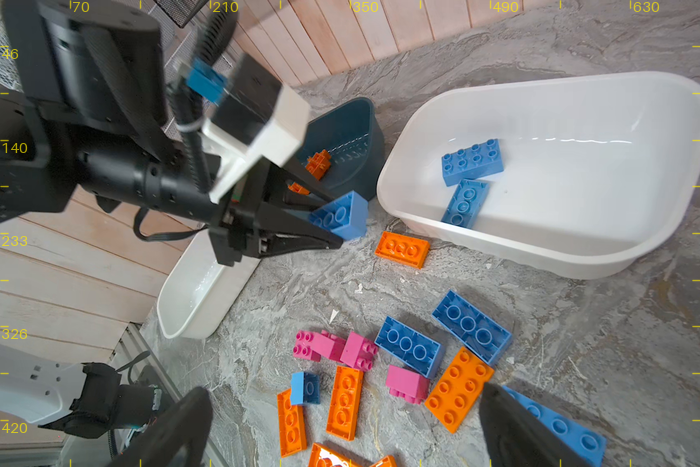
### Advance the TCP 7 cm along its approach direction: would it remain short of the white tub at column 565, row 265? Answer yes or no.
Yes

